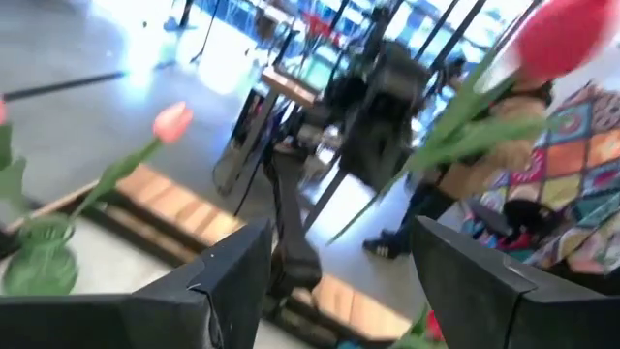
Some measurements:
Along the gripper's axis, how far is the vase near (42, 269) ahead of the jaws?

213 mm

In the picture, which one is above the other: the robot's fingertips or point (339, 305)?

the robot's fingertips

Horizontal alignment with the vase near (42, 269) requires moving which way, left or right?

left

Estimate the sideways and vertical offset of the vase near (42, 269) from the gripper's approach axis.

left by 335 mm, down by 175 mm

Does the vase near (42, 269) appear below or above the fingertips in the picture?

below

